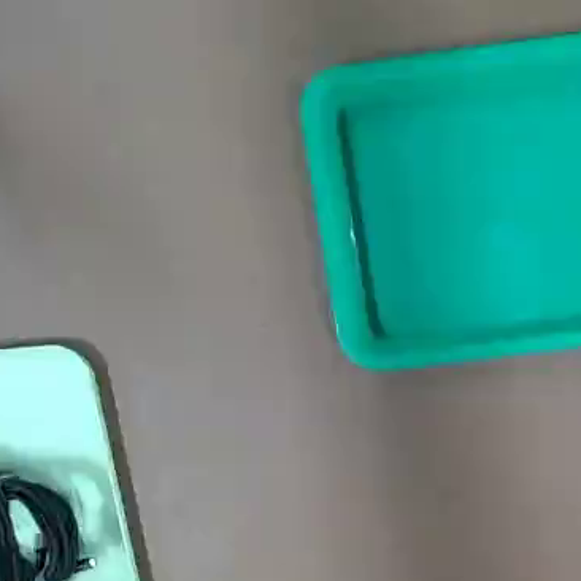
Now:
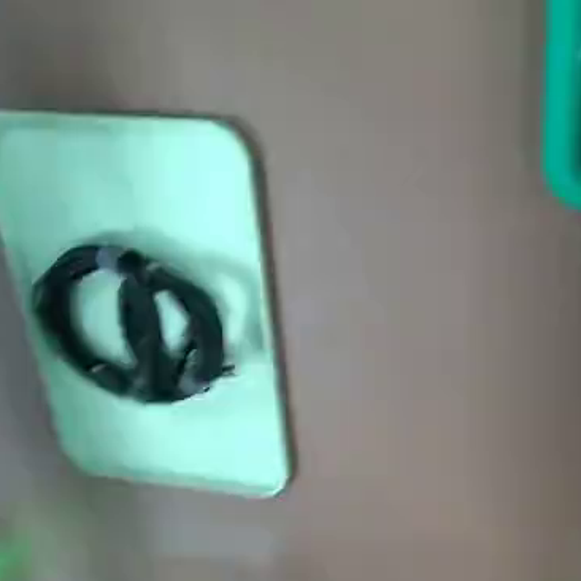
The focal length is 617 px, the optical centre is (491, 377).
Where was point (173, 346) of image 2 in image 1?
[27, 550]
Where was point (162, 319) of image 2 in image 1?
[14, 526]
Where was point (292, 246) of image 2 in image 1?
[138, 438]
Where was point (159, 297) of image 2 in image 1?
[10, 505]
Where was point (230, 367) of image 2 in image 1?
[86, 560]
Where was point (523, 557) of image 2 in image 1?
out of view
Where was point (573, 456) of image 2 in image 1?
out of view
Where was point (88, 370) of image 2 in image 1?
out of view
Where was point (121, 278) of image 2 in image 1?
out of view
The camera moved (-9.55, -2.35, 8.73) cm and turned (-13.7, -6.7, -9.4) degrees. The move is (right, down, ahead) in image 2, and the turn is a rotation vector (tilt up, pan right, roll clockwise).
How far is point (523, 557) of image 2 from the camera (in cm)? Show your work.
Same point in image 1: out of view, so can't triangulate
Estimated depth ≈ 66.0 cm
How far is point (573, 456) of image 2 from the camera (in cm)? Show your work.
Same point in image 1: out of view, so can't triangulate
Estimated depth ≈ 59.6 cm
